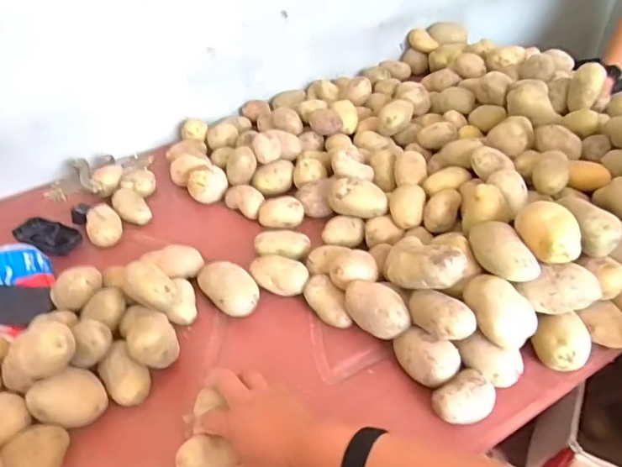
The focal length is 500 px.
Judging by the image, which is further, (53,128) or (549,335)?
(53,128)

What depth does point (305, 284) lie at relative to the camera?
67.2cm

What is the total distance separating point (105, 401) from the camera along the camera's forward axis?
0.56m

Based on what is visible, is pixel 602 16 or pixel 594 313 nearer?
pixel 594 313

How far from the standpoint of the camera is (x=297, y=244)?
729 millimetres

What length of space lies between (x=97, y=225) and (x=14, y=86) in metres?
0.27

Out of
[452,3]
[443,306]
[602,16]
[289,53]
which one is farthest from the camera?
[602,16]

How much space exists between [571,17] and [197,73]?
1.33m

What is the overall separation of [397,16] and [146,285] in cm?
85.5

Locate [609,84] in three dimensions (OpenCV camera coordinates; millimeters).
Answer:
(650, -325, 1096)

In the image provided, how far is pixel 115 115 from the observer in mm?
919

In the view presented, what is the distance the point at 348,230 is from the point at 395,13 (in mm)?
630

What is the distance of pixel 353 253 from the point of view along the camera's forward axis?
2.193ft

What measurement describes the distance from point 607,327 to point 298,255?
399 mm

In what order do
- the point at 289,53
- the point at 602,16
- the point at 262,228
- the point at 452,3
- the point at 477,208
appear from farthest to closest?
the point at 602,16 > the point at 452,3 > the point at 289,53 > the point at 262,228 > the point at 477,208

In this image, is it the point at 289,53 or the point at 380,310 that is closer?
the point at 380,310

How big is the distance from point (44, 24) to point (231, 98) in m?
0.35

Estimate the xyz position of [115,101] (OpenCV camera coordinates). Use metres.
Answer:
(-0.352, -0.238, 0.907)

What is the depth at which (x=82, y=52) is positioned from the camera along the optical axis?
83.7cm

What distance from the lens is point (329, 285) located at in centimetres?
65.4

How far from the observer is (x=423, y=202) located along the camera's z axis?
0.72 metres

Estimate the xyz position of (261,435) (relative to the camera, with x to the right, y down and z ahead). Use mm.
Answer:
(-45, 186, 463)

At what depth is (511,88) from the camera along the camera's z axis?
2.751 ft
